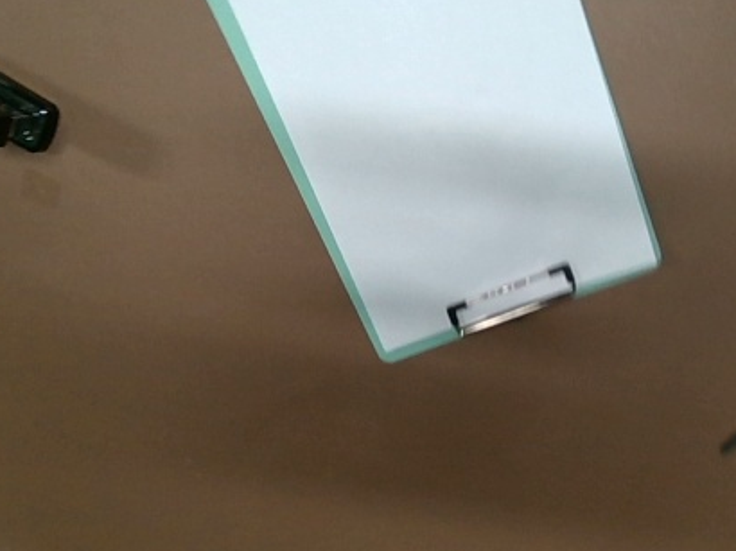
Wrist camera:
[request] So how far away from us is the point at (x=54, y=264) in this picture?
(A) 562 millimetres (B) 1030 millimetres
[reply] A
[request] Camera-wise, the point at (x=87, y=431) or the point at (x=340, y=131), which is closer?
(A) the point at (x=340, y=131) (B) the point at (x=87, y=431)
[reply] A
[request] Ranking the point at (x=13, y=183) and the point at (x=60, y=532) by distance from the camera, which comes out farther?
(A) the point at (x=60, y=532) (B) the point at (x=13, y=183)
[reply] A
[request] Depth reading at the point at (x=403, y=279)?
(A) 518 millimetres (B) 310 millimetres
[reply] A
